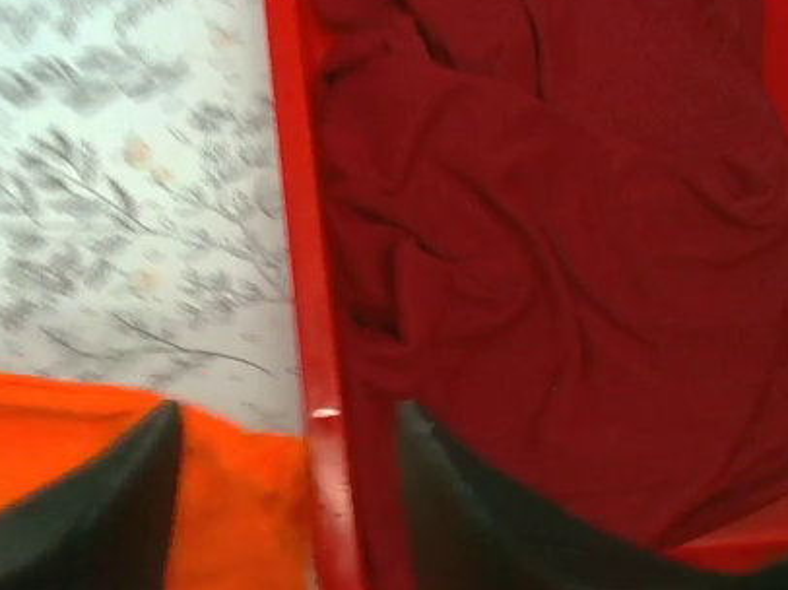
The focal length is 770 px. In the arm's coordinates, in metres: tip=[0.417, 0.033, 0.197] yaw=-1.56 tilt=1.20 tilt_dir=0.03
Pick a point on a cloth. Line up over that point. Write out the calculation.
Cloth: at (563, 206)
Spot straight below the gripper: (314, 483)
Error right in the picture ≈ 0.103 m
Error up in the picture ≈ 0.118 m
Picture right, in the arm's axes = (cos(yaw), sin(yaw)) = (cos(-1.56), sin(-1.56)) = (0.011, -1.000)
Picture up, in the arm's axes = (-sin(yaw), cos(yaw)) = (1.000, 0.011)
Move = error right × picture right + error up × picture up = 0.103 × (0.011, -1.000) + 0.118 × (1.000, 0.011) = (0.119, -0.102) m
Goal = tip + move = (0.417, 0.033) + (0.119, -0.102) = (0.536, -0.069) m
Length of the move = √(0.119² + (-0.102)²) = 0.157 m
Lined up before moving (within 0.02 m)? 0.157 ≥ 0.02, so no
